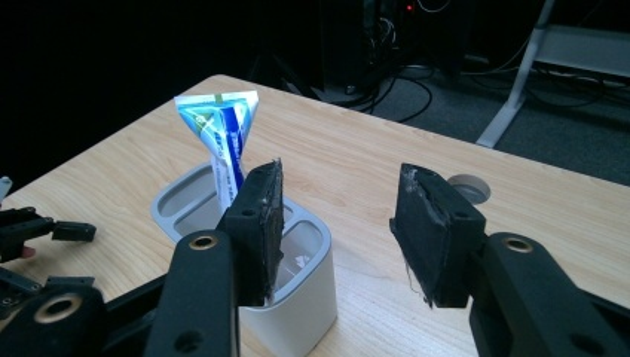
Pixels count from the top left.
the tube @ (222, 133) vs the point at (523, 40) farther: The point at (523, 40).
the holder @ (297, 296) vs the point at (430, 110) farther: The point at (430, 110).
the point at (97, 211) vs the point at (293, 115) farther: The point at (293, 115).
